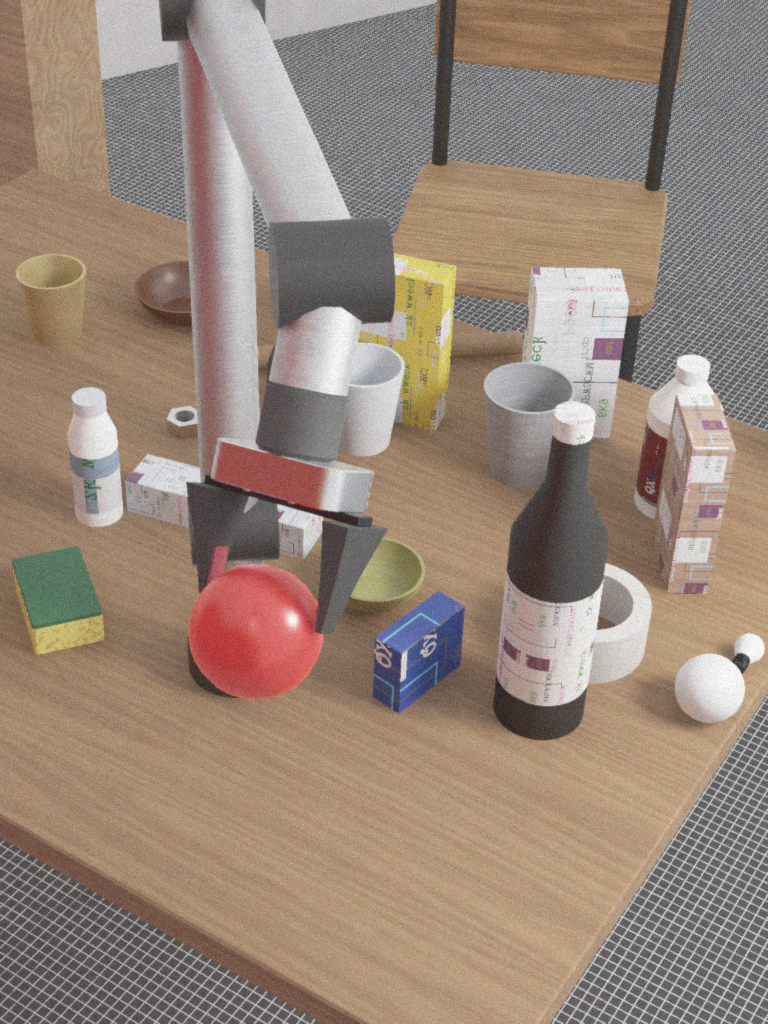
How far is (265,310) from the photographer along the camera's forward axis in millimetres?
1889

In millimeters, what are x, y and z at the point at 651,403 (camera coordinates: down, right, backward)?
(-101, 250, -1565)

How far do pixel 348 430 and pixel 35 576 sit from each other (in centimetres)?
35.8

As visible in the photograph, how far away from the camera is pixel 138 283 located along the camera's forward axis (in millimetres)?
1859

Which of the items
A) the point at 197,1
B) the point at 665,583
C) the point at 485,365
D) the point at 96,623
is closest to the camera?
the point at 197,1

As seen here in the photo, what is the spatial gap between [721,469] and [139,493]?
53.8 cm

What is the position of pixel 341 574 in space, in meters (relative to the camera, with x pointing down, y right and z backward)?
(0.037, -0.025, -0.984)

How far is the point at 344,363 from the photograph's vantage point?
992 mm

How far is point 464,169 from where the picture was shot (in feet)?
9.78

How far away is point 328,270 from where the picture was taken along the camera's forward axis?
970 millimetres

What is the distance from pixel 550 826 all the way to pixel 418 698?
17.0cm

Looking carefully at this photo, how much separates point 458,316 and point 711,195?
832 millimetres

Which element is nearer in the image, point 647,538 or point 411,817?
point 411,817

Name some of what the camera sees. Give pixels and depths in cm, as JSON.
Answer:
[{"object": "box", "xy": [579, 332], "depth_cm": 163.5}]

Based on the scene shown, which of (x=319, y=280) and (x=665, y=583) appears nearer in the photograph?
(x=319, y=280)

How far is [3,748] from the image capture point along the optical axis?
53.26 inches

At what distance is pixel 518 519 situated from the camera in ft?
4.22

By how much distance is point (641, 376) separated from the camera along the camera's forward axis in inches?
130.34
